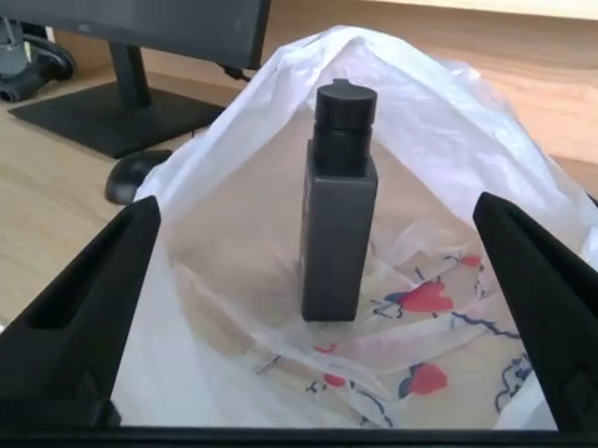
Query: How far does the camera sit from point (x=282, y=25), in inches? Round it.
Result: About 22 inches
Query: Say whether point (x=477, y=31) sits closer to the lens than point (x=67, y=303) does.
Result: No
Query: Depth-wise, which is further back, point (x=23, y=367) or point (x=542, y=76)?
Result: Point (x=542, y=76)
Query: Report the depth value at point (x=567, y=380). [inches] Round it.
Result: About 3 inches
Query: distance point (x=23, y=367) and point (x=567, y=380)
[inches] Round it.
Result: About 4 inches
